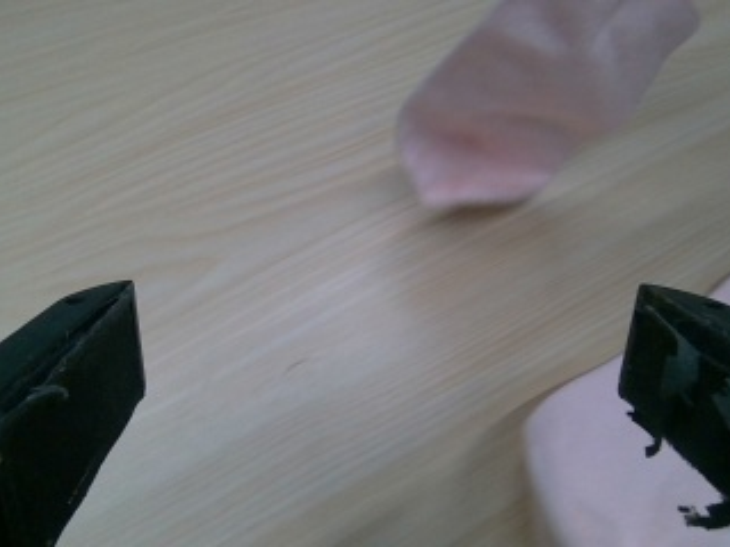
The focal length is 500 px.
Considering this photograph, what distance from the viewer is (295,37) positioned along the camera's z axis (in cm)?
30.7

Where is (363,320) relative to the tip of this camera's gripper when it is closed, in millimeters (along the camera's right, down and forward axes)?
(-3, 10, 76)

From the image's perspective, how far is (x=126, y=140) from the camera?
247mm

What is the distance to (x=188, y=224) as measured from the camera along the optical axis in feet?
0.706

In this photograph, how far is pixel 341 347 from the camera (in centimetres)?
18.2

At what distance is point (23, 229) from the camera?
0.211 meters

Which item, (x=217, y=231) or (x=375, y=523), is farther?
(x=217, y=231)

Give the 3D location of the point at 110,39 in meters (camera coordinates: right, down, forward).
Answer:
(-0.161, -0.148, 0.302)

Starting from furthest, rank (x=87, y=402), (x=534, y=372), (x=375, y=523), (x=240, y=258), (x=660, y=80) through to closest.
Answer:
(x=660, y=80)
(x=240, y=258)
(x=534, y=372)
(x=375, y=523)
(x=87, y=402)

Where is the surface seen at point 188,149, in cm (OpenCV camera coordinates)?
(-8.9, -6.3, 24.4)

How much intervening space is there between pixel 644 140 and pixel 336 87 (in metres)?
0.162

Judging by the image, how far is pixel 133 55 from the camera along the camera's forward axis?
0.292 meters

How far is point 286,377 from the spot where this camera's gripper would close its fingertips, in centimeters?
7.5

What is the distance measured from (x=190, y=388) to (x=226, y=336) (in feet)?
0.077

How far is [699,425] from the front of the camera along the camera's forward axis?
75mm

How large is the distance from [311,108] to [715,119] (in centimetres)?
21.0

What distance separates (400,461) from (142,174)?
17.7cm

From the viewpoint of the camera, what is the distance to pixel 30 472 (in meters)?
0.059

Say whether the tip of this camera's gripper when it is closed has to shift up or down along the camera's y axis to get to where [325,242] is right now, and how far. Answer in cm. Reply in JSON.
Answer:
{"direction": "up", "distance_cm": 2.1}

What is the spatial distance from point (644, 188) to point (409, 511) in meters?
0.181

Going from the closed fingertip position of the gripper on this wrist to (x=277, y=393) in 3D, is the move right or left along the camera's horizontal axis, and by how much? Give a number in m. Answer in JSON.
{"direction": "left", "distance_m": 0.034}

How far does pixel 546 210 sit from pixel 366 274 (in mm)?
88

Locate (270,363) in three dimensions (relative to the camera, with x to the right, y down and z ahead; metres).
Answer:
(-0.035, 0.033, 0.178)

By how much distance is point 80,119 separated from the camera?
0.255 m

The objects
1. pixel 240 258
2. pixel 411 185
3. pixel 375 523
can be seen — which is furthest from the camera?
pixel 411 185

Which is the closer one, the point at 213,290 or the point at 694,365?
the point at 694,365

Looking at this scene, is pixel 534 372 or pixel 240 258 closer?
pixel 534 372
